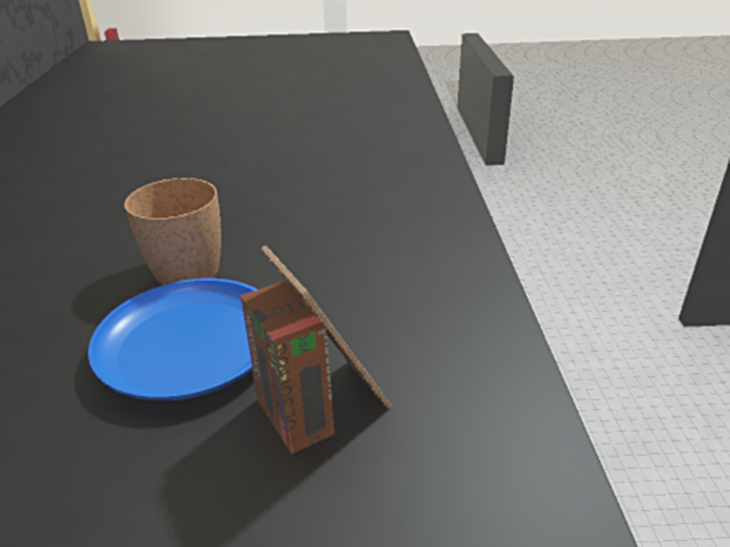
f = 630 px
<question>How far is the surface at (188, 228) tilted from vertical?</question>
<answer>2 degrees</answer>
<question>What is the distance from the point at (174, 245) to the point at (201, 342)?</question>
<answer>10.6 cm</answer>
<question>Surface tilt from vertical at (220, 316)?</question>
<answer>90 degrees</answer>
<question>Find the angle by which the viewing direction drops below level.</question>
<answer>34 degrees</answer>
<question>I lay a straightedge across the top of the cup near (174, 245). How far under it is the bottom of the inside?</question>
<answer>8.3 cm</answer>
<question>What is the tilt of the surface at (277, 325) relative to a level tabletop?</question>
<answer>0 degrees</answer>
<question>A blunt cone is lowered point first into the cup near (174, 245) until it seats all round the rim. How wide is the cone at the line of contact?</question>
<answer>8.7 cm</answer>
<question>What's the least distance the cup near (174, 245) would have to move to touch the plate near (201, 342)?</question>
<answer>1.2 cm</answer>
